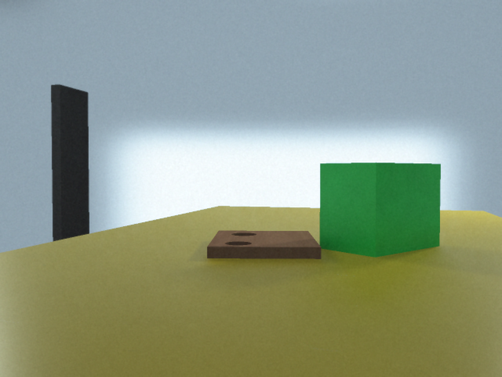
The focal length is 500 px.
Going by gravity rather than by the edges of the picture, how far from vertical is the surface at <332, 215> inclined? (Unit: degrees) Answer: 0
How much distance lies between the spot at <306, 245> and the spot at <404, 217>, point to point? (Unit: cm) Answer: 9.7
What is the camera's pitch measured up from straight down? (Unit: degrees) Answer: 88
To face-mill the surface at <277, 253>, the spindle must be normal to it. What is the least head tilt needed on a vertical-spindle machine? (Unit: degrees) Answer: 90
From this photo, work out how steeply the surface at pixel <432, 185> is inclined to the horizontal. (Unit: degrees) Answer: 90
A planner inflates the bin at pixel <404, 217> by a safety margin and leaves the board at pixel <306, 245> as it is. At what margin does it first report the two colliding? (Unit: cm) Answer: 0.5
